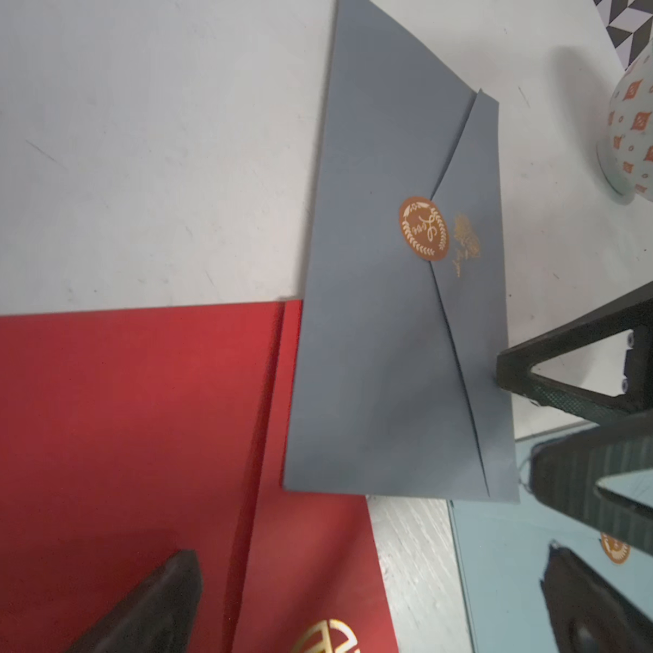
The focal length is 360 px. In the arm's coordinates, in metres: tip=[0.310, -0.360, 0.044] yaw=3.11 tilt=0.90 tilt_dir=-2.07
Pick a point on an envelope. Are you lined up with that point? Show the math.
Envelope: at (399, 420)
Spot straight below the gripper: (309, 540)
Error right in the picture ≈ 0.037 m
Error up in the picture ≈ 0.038 m
Picture right, in the arm's axes = (cos(yaw), sin(yaw)) = (cos(3.11), sin(3.11)) = (-1.000, 0.032)
Picture up, in the arm's axes = (-sin(yaw), cos(yaw)) = (-0.032, -1.000)
Move = error right · picture right + error up · picture up = 0.037 · (-1.000, 0.032) + 0.038 · (-0.032, -1.000) = (-0.038, -0.037) m
Target = tip + move = (0.310, -0.360) + (-0.038, -0.037) = (0.272, -0.397) m
Distance to move = √((-0.038)² + (-0.037)²) = 0.053 m
Lined up (within 0.02 m)? 0.053 ≥ 0.02, so no
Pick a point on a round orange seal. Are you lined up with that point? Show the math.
Round orange seal: at (425, 229)
Spot straight below the gripper: (309, 540)
Error right in the picture ≈ 0.053 m
Error up in the picture ≈ 0.124 m
Picture right, in the arm's axes = (cos(yaw), sin(yaw)) = (cos(3.11), sin(3.11)) = (-1.000, 0.032)
Picture up, in the arm's axes = (-sin(yaw), cos(yaw)) = (-0.032, -1.000)
Move = error right · picture right + error up · picture up = 0.053 · (-1.000, 0.032) + 0.124 · (-0.032, -1.000) = (-0.057, -0.122) m
Target = tip + move = (0.310, -0.360) + (-0.057, -0.122) = (0.253, -0.482) m
Distance to move = √((-0.057)² + (-0.122)²) = 0.135 m
Lined up (within 0.02 m)? 0.135 ≥ 0.02, so no
